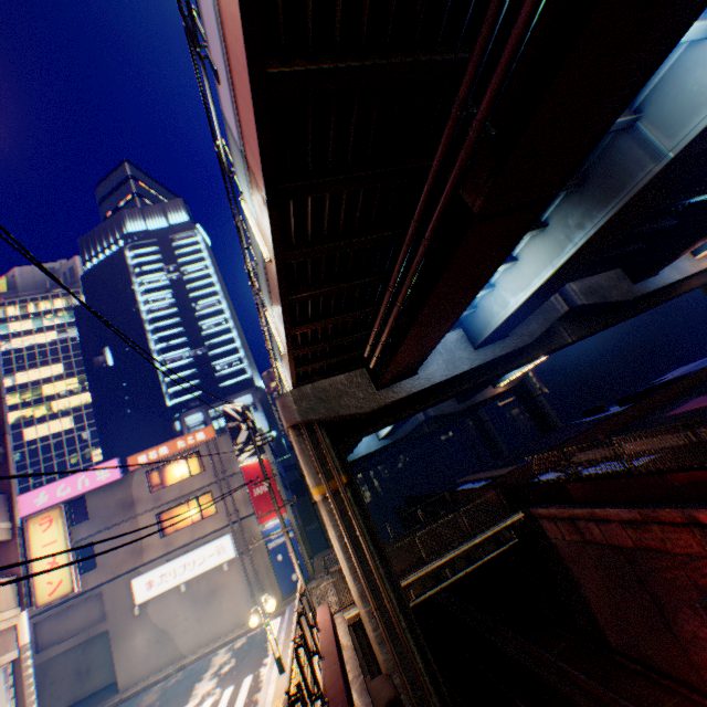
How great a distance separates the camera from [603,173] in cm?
932

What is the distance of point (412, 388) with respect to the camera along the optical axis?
53.4ft

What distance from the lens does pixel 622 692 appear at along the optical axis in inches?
514

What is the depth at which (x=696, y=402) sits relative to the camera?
21688 millimetres

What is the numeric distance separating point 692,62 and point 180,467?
1184 inches

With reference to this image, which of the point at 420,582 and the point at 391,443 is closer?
the point at 420,582

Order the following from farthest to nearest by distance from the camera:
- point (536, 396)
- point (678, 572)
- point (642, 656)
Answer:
point (536, 396), point (642, 656), point (678, 572)

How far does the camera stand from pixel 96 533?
2281 cm

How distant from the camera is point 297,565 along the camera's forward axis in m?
14.9

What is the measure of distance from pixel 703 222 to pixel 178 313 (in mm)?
63148

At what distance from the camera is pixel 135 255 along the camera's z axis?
63.2 m

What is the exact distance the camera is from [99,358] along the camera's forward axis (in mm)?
55250

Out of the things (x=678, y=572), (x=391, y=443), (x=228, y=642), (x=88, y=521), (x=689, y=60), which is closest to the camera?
(x=689, y=60)

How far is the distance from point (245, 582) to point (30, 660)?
453 inches

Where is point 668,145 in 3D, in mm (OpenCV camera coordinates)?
(7043, -4650, 7895)

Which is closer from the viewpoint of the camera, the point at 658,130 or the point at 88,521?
the point at 658,130

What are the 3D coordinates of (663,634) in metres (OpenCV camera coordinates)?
(10.65, 9.66, 12.15)

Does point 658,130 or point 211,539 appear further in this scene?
point 211,539

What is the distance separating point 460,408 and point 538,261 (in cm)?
3405

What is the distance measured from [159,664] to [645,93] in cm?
3251

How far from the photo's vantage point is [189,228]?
220ft

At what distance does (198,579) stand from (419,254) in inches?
975

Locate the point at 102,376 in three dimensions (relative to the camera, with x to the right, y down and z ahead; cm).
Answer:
(-3855, 347, 5422)
